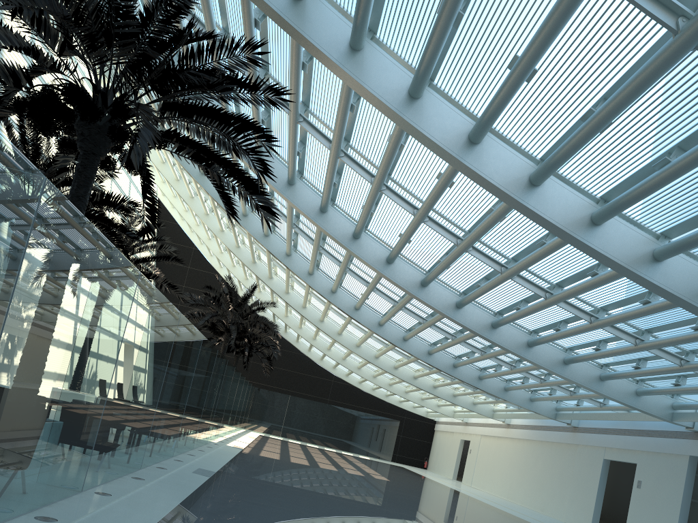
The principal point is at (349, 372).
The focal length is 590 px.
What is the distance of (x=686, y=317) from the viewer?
9.80 m

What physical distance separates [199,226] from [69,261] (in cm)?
2791

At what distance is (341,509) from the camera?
1068 centimetres

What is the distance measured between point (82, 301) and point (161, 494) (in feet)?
11.4

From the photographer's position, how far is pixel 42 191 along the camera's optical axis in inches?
167

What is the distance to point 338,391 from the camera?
38.3 m

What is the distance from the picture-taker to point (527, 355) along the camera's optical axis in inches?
546

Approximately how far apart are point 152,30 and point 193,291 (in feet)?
103

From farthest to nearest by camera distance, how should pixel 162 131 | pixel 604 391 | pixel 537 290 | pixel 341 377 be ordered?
1. pixel 341 377
2. pixel 604 391
3. pixel 537 290
4. pixel 162 131

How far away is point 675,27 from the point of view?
4.78 metres

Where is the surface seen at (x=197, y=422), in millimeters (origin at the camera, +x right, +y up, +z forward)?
(-3791, -1265, 14855)

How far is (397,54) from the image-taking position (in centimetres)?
766

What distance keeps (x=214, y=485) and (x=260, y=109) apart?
23.5 ft

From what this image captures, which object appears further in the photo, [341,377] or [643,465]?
[341,377]

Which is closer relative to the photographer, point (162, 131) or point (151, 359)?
point (162, 131)

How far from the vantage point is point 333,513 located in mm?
9966

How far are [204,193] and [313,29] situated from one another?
1607 centimetres

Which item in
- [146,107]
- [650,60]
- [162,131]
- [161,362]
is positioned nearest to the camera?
[650,60]

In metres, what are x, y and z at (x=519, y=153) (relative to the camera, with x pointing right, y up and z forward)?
(2.24, 2.87, 7.79)

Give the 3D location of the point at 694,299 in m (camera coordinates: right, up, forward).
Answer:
(4.55, 0.95, 7.81)

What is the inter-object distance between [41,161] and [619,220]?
1141 centimetres

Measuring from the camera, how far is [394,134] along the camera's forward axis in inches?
340
